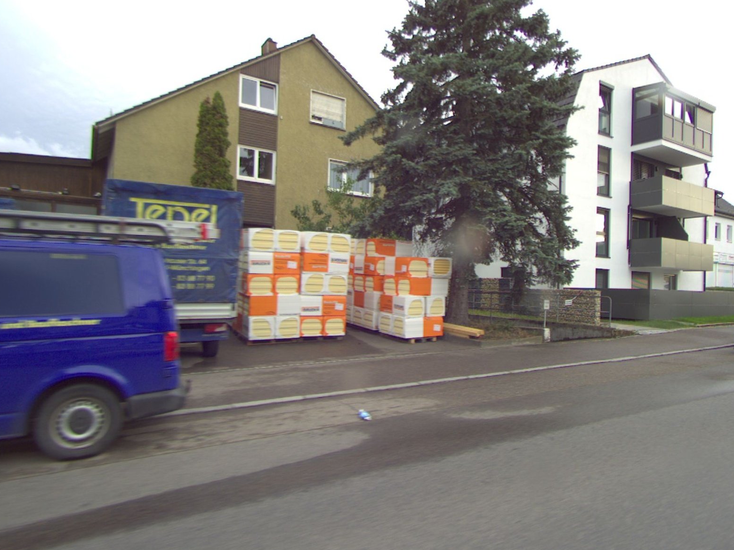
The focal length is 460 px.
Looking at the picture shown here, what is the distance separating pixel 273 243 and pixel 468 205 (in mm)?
4716

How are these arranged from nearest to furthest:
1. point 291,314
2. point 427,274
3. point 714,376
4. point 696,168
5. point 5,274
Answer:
point 5,274 < point 714,376 < point 291,314 < point 427,274 < point 696,168

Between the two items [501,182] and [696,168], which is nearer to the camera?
[501,182]

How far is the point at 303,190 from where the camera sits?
18909 millimetres

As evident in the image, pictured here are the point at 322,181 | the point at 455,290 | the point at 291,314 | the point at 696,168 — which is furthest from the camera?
the point at 696,168

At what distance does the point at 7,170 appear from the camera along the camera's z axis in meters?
17.9

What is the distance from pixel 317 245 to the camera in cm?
1105

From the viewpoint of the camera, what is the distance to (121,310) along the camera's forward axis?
14.1 ft

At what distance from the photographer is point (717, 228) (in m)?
38.4

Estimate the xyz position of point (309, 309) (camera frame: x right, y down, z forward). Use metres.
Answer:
(-1.38, 0.79, 11.11)

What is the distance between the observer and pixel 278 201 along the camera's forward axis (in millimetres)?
18318

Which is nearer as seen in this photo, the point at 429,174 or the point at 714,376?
the point at 714,376

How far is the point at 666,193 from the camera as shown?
73.3 ft

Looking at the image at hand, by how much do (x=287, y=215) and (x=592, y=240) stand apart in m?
14.1

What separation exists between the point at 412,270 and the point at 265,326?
12.6 ft

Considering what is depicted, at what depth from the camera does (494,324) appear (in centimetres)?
1254

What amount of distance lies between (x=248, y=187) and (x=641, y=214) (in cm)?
1989

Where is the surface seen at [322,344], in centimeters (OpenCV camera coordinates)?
(-102, 154, 1069)

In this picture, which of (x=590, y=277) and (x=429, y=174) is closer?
(x=429, y=174)

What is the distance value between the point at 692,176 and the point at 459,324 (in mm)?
23221

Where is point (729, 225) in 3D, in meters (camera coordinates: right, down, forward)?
(30.92, -4.09, 39.63)

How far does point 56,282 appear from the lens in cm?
408

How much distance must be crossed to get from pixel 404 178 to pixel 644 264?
56.6ft
